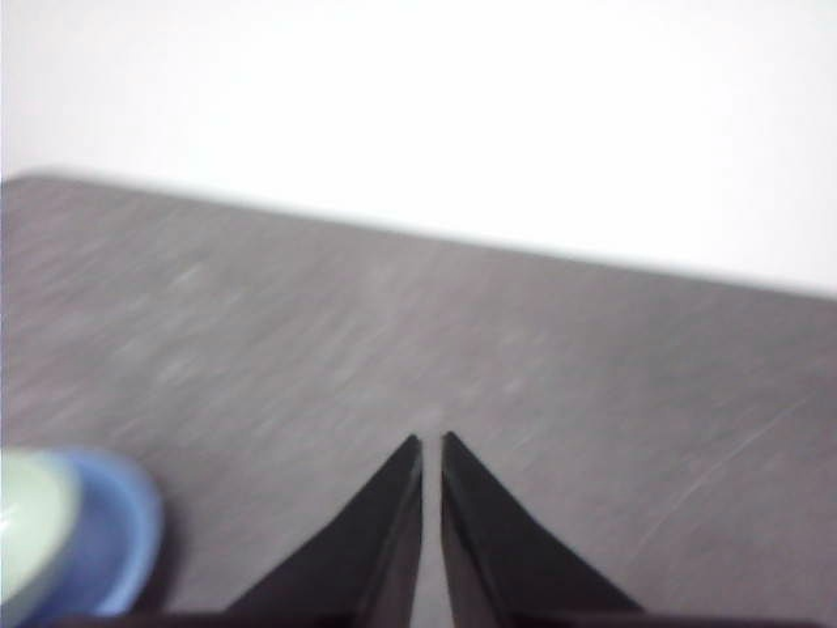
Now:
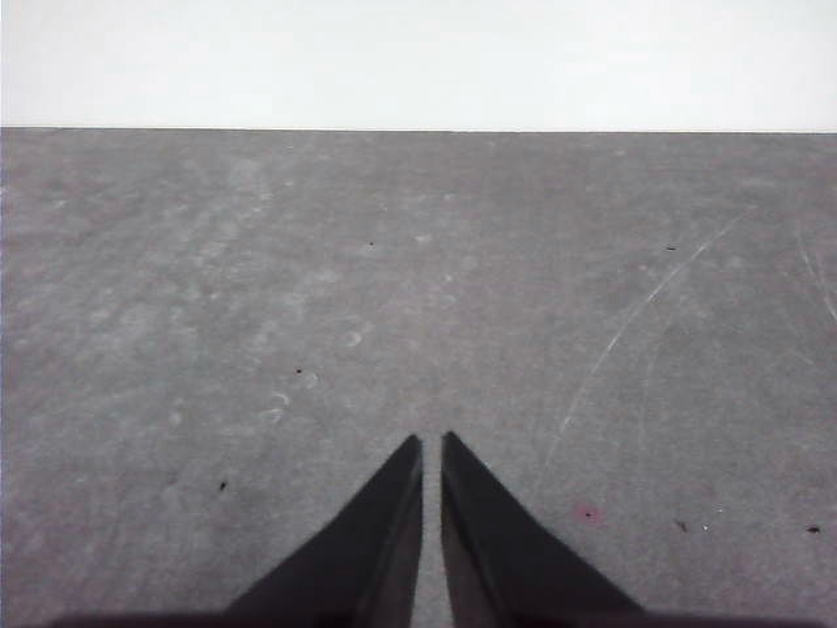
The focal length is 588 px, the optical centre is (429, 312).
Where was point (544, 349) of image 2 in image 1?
[603, 531]
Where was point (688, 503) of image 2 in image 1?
out of view
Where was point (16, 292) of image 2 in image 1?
[211, 391]
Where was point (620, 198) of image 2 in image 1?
[698, 367]
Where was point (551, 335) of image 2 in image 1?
[611, 517]
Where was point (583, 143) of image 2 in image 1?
[678, 290]
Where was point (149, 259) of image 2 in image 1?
[306, 374]
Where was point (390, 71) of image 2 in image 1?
[513, 202]
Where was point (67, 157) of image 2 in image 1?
[242, 242]
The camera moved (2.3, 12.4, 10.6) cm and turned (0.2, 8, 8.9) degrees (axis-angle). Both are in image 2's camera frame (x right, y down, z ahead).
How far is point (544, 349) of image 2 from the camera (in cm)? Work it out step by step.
In image 1: (603, 531)
Lens distortion: small
With the camera's turn undone = (603, 531) rotated by (-0.2, -8, -8.9) degrees = (548, 503)
Shift in y = 503 - 349 = 154 px
Pixels from centre = 503 - 312 = 191 px
Depth = (focal length * move down - pixels from centre * move ahead) / shift = (588 * 12.4 - 191 * 10.6) / 154 = (7291.2 - 2024.6) / 154 = 5266.6 / 154 = 34.2 cm
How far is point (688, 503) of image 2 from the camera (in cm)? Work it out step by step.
In image 1: out of view, so can't triangulate
Estimated depth ~ 25.4 cm
